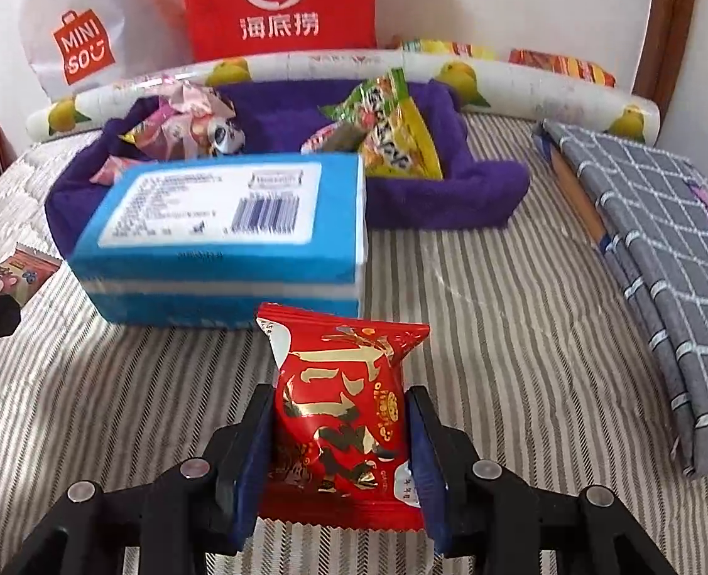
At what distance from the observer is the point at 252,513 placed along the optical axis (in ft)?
0.244

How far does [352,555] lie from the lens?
13.1cm

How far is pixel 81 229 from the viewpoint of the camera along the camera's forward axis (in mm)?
240

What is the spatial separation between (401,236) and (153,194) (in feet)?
0.516

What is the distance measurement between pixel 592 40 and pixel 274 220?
0.615 meters

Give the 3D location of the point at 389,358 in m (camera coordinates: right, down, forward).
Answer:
(0.010, 0.020, 0.108)

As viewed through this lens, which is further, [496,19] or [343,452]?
[496,19]

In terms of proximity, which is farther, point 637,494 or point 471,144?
point 471,144

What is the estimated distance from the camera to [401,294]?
0.223m

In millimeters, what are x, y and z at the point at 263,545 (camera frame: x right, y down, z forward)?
(-37, 107, 132)

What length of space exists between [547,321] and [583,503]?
0.166 metres

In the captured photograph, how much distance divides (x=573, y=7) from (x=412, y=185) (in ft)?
1.655

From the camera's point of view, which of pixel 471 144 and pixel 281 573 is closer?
pixel 281 573

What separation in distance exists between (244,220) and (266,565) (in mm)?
154

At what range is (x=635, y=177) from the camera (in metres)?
0.280

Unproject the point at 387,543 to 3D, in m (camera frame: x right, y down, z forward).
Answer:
(0.015, 0.106, 0.134)

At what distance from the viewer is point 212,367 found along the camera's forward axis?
0.188m

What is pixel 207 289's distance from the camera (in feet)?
0.582

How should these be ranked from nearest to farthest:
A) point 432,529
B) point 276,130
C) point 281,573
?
point 432,529 < point 281,573 < point 276,130

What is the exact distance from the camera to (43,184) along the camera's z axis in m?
0.325

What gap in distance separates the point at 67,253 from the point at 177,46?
12.92 inches

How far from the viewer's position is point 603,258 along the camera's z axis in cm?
24.9

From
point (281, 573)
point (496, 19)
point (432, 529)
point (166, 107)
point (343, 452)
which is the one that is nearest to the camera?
point (432, 529)
